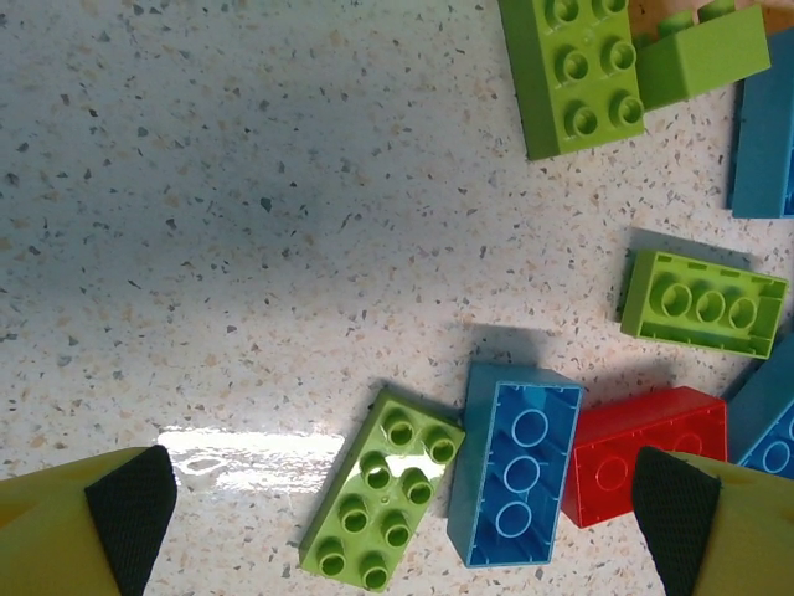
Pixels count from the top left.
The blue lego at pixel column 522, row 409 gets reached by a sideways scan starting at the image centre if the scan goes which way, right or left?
right
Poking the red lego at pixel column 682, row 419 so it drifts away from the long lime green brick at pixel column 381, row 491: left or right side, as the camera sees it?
left
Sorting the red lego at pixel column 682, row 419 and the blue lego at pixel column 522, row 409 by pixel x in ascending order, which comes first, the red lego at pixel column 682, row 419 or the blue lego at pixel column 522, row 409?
the blue lego
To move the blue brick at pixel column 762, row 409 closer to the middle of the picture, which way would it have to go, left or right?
left
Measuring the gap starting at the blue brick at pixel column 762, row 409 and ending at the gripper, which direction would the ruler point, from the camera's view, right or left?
left
